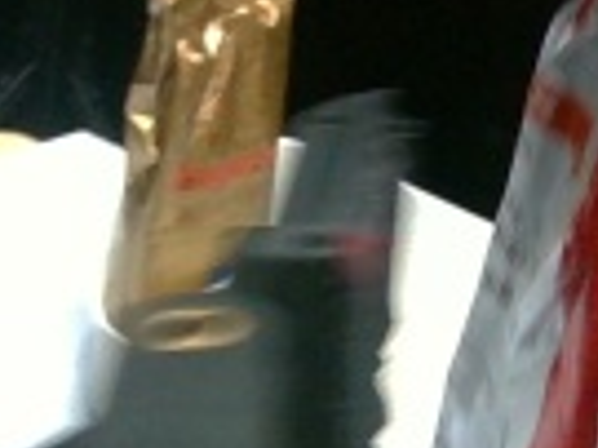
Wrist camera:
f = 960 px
Give the depth of the surface at 223,374 relative to the camera. Answer in centimeters.
Answer: 7.3 centimeters.
Distance between the surface at 50,86 and the surface at 19,388 please
Answer in centimeters.
Answer: 114.6 centimeters.
Tell me the distance from the camera to the surface at 183,423. Answer in centimeters.
Answer: 6.9 centimeters.
Which one is more in the foreground, the surface at 551,157 or the surface at 214,161?
Answer: The surface at 551,157.
For this image, determine the depth of the surface at 50,86. Answer in centimeters.
Answer: 149.8 centimeters.
Camera-to-surface at 19,388 range, in centimeters?
Answer: 41.6 centimeters.
Could you estimate how far the surface at 591,272 is from the camera, in centimeters?
Answer: 10.2 centimeters.
